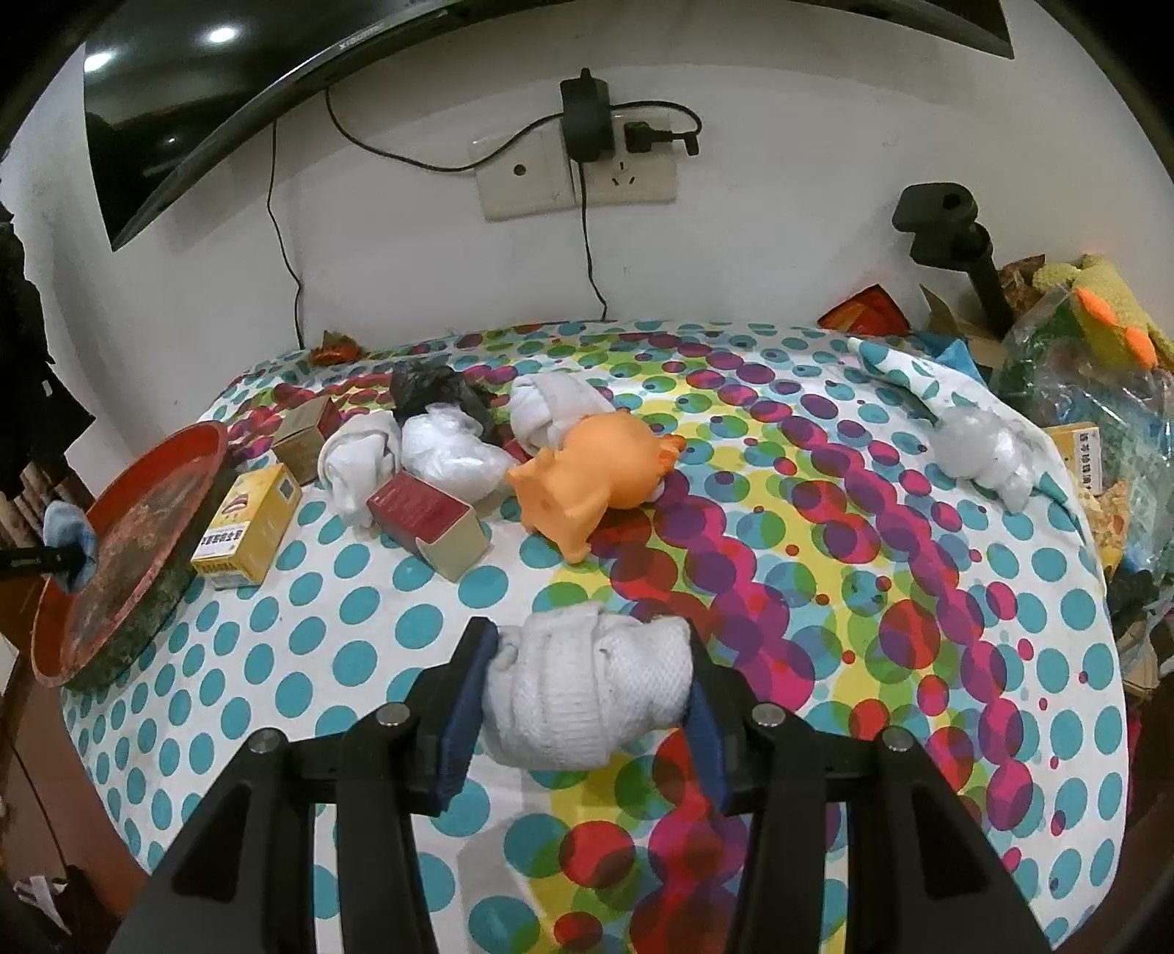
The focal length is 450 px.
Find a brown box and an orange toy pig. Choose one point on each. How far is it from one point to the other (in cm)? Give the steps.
Brown box: at (312, 422), depth ≈ 27.0 cm
Orange toy pig: at (613, 461), depth ≈ 20.0 cm
Difference across the image ≈ 20.4 cm
Depth difference = 27.0 - 20.0 = 7.0 cm
Total distance = √(difference across the image² + depth difference²) = √(20.4² + 7.0²) = 21.6 cm
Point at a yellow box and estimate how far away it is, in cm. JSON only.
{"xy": [242, 538], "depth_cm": 21.7}
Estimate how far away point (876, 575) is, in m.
0.176
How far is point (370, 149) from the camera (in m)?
0.295
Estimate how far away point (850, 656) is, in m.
0.153
